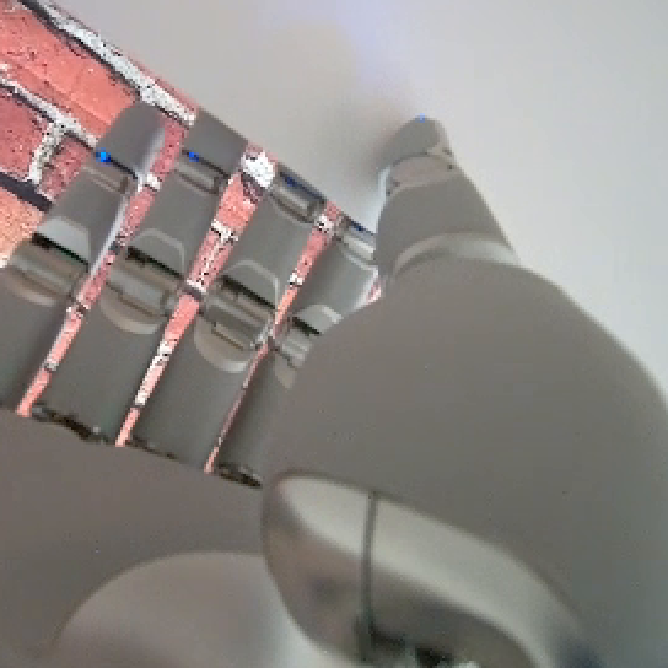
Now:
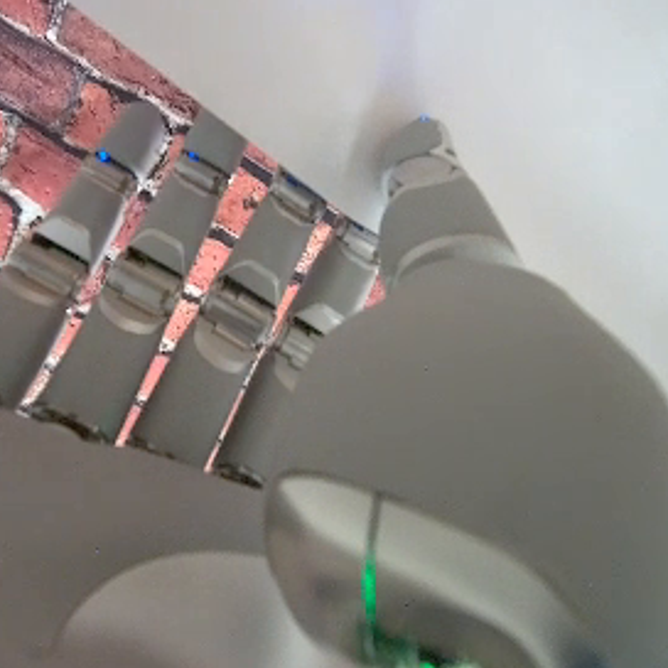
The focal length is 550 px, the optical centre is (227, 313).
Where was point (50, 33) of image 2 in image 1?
out of view
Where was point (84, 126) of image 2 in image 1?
out of view
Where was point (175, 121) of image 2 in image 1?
out of view
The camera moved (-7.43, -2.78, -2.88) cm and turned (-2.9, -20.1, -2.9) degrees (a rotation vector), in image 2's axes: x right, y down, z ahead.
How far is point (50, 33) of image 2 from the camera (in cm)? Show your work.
Same point in image 1: out of view, so can't triangulate
Depth ≈ 50.7 cm
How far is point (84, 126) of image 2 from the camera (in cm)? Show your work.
Same point in image 1: out of view, so can't triangulate
Depth ≈ 53.3 cm
